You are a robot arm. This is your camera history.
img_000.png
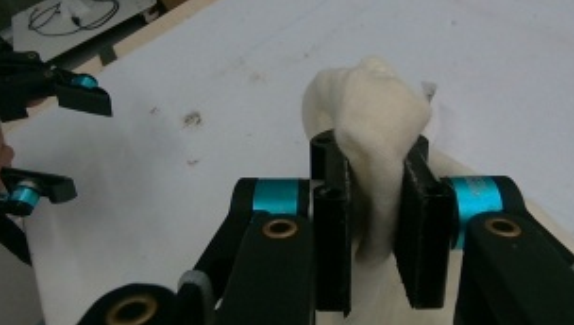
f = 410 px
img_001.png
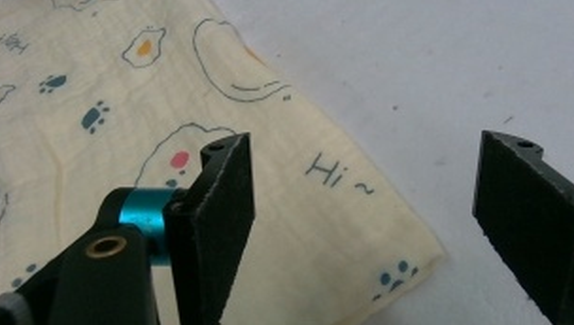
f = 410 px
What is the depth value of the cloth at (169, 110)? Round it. 20 cm
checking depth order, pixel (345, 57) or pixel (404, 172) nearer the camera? Pixel (404, 172)
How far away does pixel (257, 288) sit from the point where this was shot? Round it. 14 cm
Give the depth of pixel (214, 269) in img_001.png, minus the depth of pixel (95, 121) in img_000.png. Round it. -37 cm
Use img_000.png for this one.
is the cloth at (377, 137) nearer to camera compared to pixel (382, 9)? Yes
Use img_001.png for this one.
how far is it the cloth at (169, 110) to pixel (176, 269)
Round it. 14 cm
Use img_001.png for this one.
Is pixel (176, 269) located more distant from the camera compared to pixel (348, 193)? No
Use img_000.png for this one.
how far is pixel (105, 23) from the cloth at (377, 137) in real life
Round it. 205 cm
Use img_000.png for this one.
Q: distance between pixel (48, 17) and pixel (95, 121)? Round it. 205 cm
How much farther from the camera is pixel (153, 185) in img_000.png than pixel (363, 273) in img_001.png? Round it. 22 cm
